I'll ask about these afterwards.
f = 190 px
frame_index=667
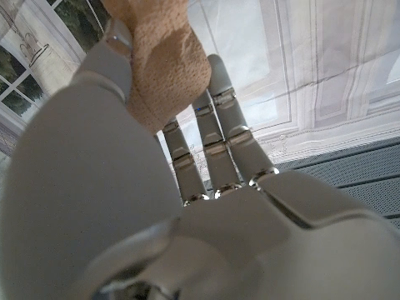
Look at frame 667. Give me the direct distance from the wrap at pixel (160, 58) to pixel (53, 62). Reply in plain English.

I get 18.2 inches.

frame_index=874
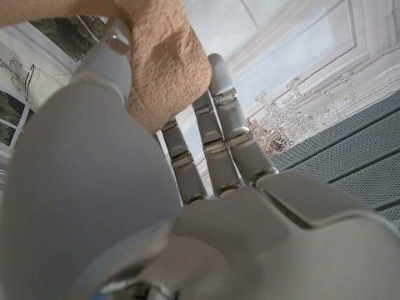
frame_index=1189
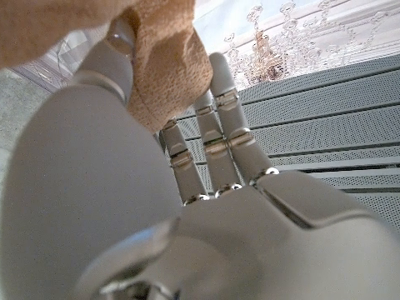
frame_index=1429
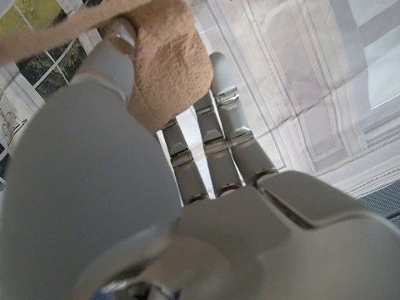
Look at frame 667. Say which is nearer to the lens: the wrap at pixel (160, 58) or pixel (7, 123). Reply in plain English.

Going with the wrap at pixel (160, 58).

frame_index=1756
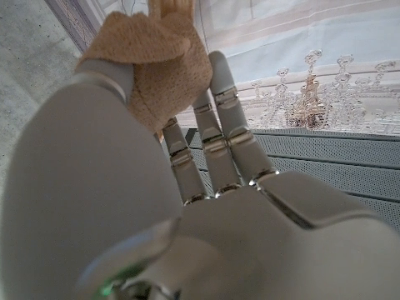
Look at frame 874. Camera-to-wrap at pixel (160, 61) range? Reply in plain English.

Roughly 4.1 inches from the viewpoint.

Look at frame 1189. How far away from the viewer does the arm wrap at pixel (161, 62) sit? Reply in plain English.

4.2 inches from the camera.

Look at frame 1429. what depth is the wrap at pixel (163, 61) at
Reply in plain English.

I'd say 4.0 inches.

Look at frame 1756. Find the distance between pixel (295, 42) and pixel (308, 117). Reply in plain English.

Roughly 7.9 inches in a straight line.

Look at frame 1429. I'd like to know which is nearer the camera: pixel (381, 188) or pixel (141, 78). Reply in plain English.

It's pixel (141, 78).

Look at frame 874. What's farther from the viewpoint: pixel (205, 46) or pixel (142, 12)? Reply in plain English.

Pixel (205, 46) is farther.

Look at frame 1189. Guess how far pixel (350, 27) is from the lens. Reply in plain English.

It's roughly 15.1 inches from the lens.

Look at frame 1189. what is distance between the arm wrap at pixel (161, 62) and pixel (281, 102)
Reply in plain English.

Estimated: 51.5 inches.

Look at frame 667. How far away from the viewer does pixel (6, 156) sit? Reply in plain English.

The depth is 26.8 inches.

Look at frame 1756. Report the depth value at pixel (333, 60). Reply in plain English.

Roughly 15.5 inches.

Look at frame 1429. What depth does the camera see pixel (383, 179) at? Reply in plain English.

I'd estimate 17.0 inches.

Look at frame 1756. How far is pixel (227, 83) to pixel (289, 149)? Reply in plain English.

I'd say 51.6 inches.

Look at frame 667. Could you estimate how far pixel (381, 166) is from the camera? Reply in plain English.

Estimated at 45.8 inches.

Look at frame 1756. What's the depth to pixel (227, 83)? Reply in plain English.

It's roughly 4.7 inches from the lens.

